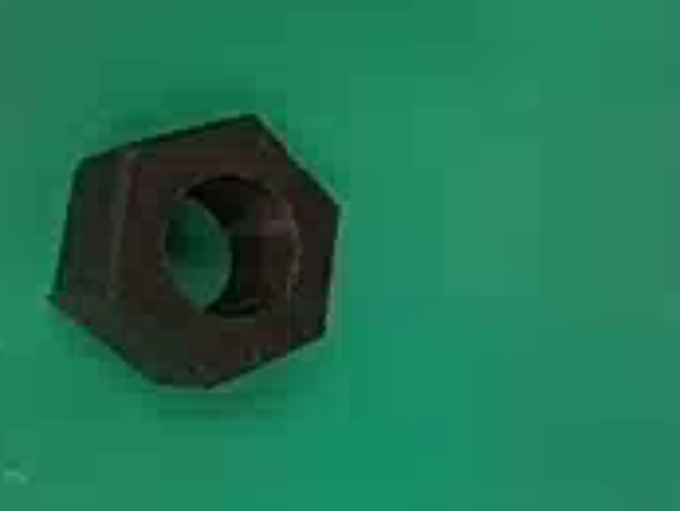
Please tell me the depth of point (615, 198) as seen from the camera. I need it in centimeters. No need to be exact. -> 51 centimeters.
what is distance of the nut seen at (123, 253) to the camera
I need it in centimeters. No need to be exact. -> 28 centimeters.
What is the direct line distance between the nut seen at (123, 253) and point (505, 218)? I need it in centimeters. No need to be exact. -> 23 centimeters.
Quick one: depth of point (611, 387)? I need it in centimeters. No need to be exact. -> 50 centimeters.
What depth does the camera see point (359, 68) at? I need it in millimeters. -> 395 millimeters.
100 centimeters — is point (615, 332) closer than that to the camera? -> Yes.
